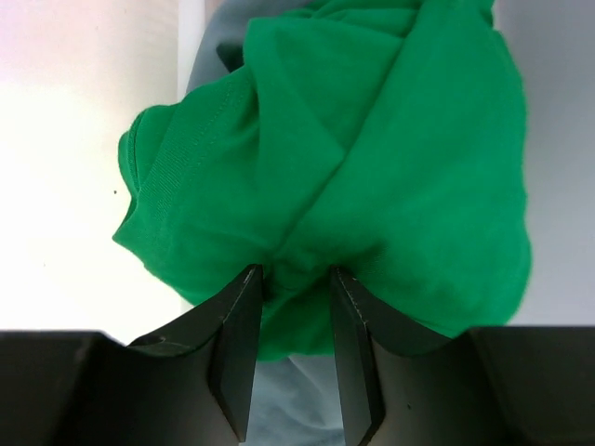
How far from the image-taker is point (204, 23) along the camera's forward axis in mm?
184

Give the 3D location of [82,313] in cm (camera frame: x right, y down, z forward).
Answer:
(-14.7, 6.4, 25.2)

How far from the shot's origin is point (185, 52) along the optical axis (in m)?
0.185

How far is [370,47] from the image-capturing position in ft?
0.458

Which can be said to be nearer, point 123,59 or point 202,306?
point 202,306

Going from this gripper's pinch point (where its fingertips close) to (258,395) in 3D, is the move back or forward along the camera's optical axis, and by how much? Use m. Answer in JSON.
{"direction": "forward", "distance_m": 0.036}

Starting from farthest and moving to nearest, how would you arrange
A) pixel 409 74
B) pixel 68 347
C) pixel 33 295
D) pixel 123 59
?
1. pixel 123 59
2. pixel 33 295
3. pixel 409 74
4. pixel 68 347

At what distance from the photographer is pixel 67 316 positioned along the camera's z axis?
24.8cm

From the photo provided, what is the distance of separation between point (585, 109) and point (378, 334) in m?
0.293

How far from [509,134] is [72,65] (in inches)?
10.66

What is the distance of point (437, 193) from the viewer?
14.5 cm

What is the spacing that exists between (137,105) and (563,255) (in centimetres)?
34.4

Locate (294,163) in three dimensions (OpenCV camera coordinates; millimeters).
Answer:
(0, -21, 130)

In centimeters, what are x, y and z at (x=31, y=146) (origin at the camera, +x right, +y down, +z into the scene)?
(-17.2, -4.9, 23.7)

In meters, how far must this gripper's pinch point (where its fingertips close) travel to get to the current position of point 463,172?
0.081

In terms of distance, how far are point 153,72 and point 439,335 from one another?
27.8cm

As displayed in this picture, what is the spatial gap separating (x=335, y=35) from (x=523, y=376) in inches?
5.28

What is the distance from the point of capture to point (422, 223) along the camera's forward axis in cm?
14.3

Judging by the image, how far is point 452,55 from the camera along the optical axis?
14.9 centimetres

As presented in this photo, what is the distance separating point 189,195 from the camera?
13.0 centimetres

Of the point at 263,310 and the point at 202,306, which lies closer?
the point at 202,306

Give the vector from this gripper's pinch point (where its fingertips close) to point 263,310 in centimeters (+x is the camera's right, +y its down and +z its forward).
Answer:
(-1.3, 1.6, 0.0)

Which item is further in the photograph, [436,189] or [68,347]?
[436,189]

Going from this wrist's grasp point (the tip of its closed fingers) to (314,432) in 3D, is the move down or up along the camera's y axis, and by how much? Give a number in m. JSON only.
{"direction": "down", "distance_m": 0.090}

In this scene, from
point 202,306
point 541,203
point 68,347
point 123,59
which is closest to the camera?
point 68,347

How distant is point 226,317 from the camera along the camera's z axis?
91mm

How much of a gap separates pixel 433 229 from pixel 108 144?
228 mm
